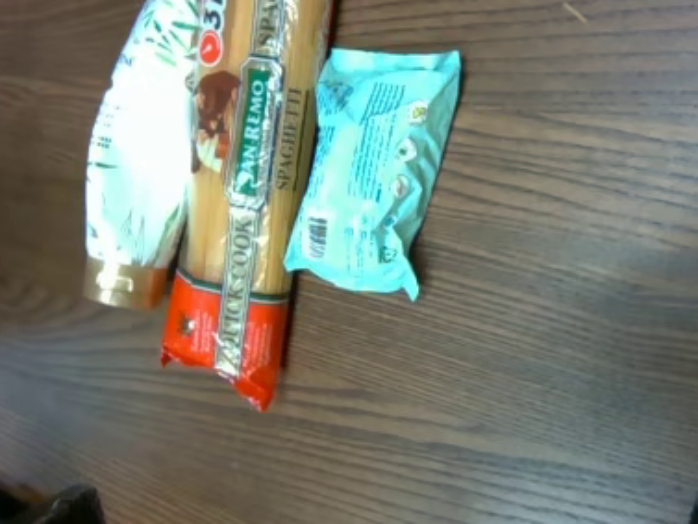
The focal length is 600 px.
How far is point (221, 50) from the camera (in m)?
0.33
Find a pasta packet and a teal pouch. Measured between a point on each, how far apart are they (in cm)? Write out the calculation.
Pasta packet: at (263, 4), depth: about 31.4 cm
Teal pouch: at (387, 95), depth: about 30.0 cm
Difference across the image: about 8.4 cm
Depth difference = 31.4 - 30.0 = 1.4 cm
Straight-line distance = sqrt(difference across the image^2 + depth difference^2) = sqrt(8.4^2 + 1.4^2) = 8.5 cm
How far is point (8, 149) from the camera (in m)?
0.48
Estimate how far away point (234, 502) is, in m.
0.42
